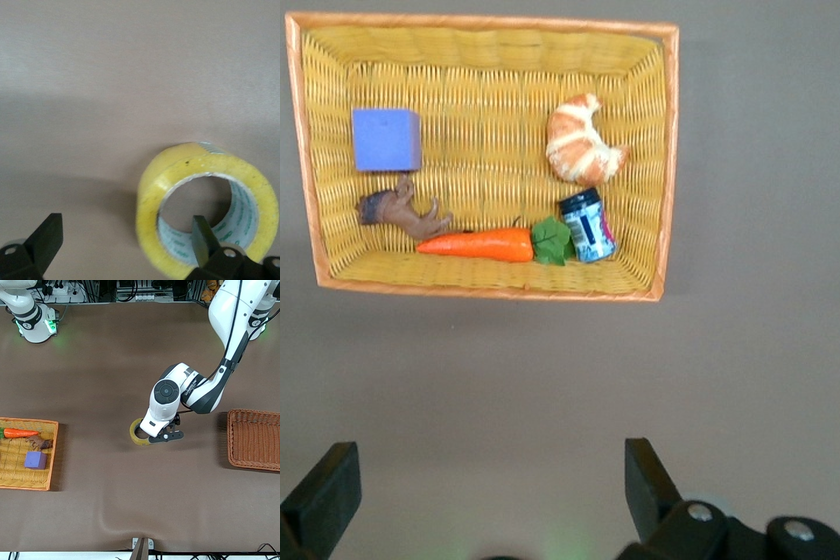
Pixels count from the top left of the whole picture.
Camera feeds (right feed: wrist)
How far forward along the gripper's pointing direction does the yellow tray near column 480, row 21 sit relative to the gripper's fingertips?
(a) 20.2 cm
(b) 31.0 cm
(b)

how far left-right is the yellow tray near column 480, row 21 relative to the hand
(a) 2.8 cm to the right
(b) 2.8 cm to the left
(b)

